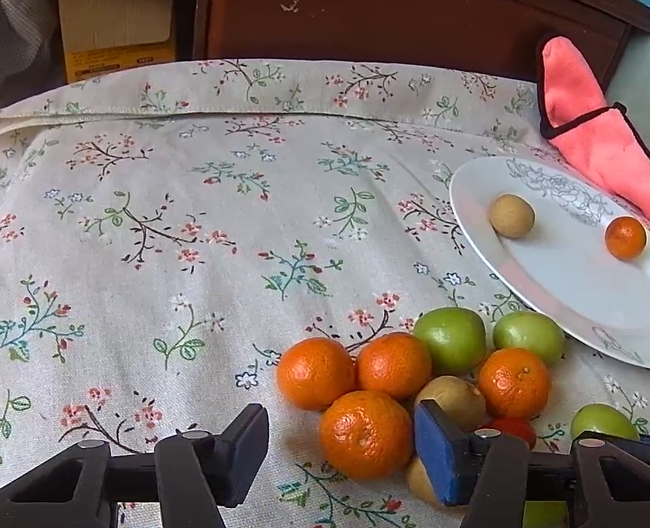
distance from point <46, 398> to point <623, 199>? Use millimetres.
Around 477 mm
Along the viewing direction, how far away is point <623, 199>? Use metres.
Around 0.396 m
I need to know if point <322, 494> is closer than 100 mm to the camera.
No
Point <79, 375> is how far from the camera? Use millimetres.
Around 177 mm
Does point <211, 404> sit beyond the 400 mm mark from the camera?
No
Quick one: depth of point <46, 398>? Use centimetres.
Around 16.6 cm
